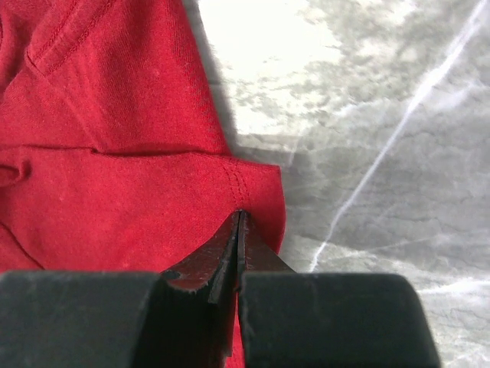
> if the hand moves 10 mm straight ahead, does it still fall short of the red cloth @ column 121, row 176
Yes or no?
Yes
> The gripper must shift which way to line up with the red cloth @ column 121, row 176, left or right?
My answer: left.
